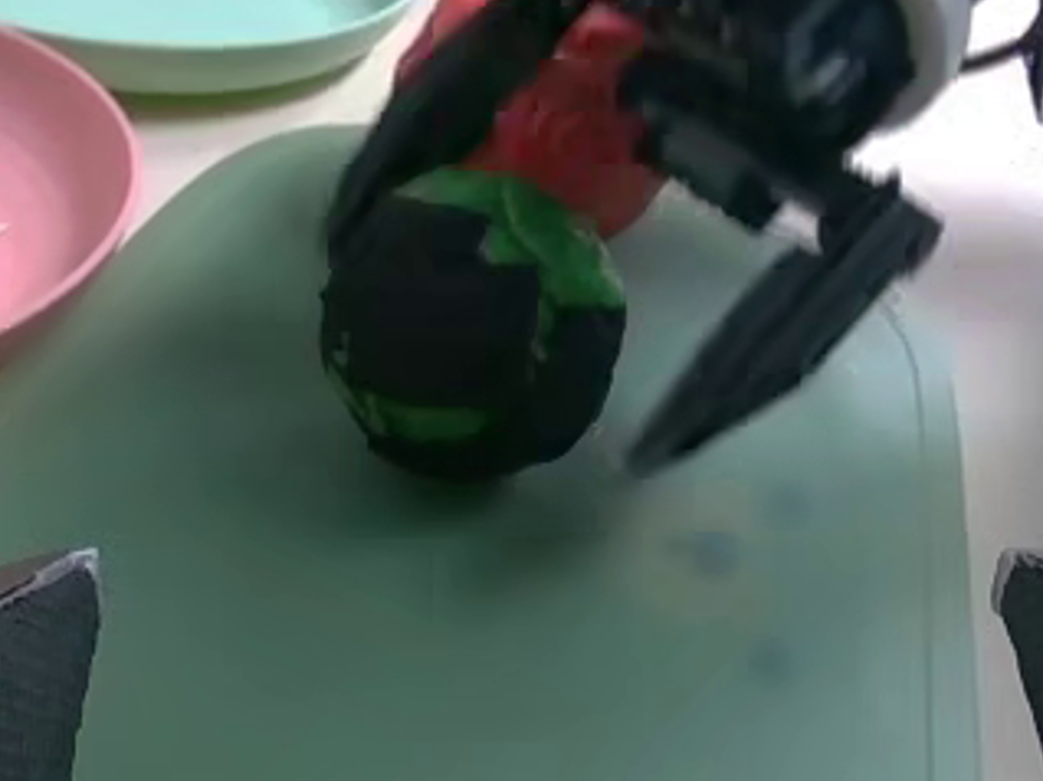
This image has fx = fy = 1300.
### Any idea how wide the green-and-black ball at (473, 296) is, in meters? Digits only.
0.057

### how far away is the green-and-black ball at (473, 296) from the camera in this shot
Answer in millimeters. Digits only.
232

